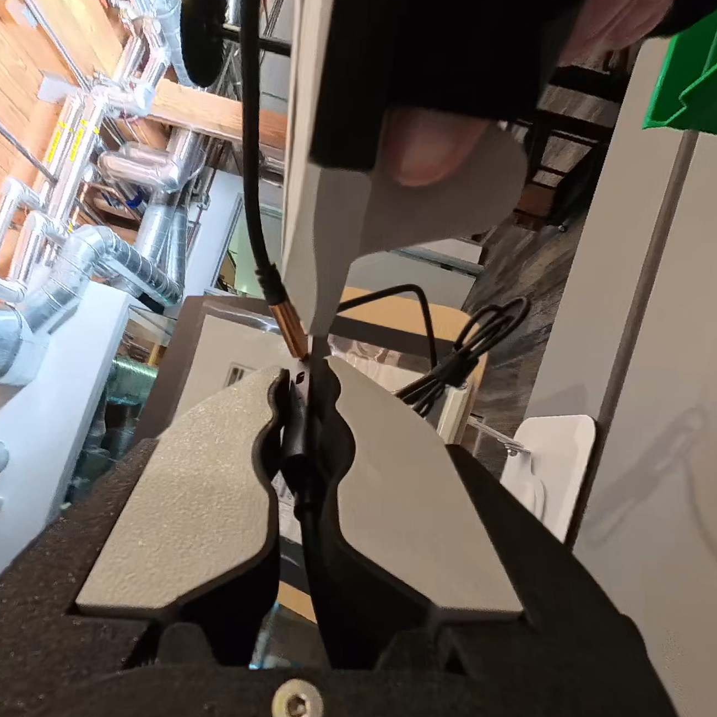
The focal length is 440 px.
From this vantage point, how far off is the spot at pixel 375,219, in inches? The camera is 4.6 in from the spot at pixel 375,219.
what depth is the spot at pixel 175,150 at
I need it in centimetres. About 313.1 cm.
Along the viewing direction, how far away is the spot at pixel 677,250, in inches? About 17.6 in.
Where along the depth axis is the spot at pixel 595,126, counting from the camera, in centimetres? About 188.6 cm.
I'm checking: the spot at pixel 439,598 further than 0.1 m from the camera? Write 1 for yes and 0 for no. 0
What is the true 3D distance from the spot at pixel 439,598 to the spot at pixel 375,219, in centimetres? They're about 8.8 cm apart.
